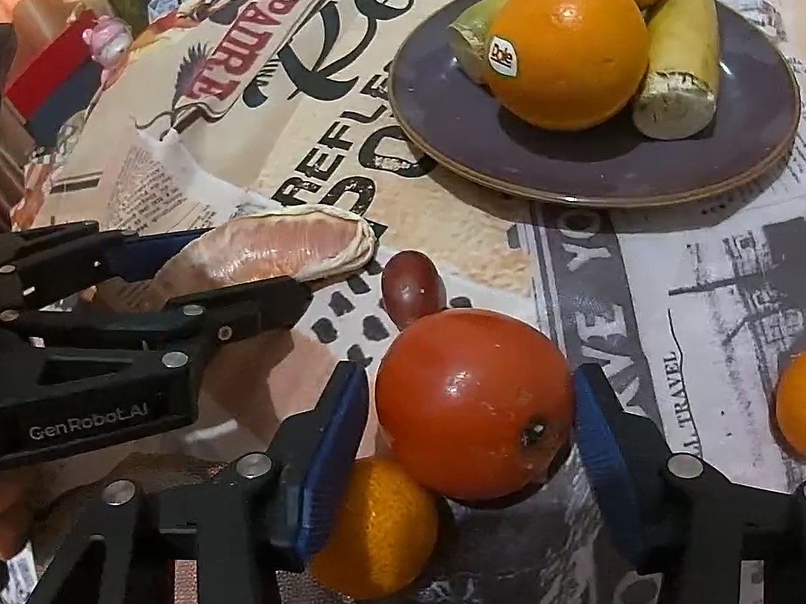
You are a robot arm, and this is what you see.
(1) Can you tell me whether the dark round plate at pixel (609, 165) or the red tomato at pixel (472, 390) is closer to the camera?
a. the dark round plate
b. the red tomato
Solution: b
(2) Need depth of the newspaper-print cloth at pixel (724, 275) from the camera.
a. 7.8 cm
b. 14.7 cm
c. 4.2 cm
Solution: b
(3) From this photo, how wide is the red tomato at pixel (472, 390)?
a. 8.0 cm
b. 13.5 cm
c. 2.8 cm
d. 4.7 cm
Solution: d
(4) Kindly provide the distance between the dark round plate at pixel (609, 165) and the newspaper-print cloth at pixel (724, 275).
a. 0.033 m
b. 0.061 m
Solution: b
